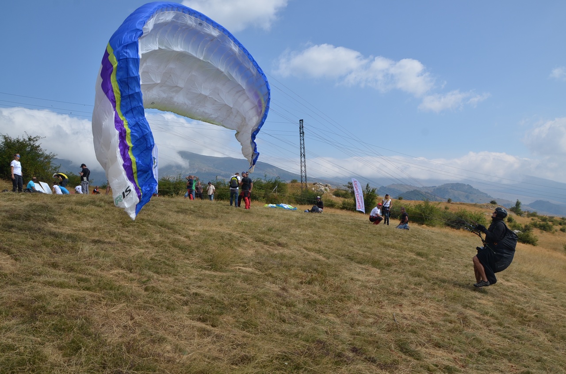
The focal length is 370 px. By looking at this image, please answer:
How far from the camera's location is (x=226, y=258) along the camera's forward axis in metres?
6.87

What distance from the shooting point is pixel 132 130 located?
5.73 meters

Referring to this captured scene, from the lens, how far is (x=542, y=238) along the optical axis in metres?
38.5

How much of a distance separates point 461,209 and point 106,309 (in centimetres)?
4752

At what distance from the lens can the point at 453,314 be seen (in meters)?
5.98

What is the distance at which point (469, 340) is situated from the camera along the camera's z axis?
506cm

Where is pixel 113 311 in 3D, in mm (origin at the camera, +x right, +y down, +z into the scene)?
(-1904, 1395, 4207)

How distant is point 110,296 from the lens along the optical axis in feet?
14.9

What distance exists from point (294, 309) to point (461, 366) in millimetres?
2124

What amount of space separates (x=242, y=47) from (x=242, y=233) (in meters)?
4.38

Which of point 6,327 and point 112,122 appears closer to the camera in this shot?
point 6,327

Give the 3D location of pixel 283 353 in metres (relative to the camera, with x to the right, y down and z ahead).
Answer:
(0.00, 1.75, 3.91)

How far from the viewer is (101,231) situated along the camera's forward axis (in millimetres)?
7215

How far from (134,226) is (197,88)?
11.4ft

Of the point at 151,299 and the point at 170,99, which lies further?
the point at 170,99

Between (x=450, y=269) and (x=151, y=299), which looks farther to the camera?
(x=450, y=269)

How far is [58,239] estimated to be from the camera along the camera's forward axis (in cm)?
618

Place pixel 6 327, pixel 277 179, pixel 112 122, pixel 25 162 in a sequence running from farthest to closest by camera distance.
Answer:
pixel 277 179 > pixel 25 162 > pixel 112 122 > pixel 6 327

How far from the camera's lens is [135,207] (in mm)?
5625

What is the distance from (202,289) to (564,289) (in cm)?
908

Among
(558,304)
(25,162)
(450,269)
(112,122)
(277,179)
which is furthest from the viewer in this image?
(277,179)

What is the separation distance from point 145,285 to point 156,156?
4540 millimetres

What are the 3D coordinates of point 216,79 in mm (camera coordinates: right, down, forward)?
(-1581, -2547, 8844)
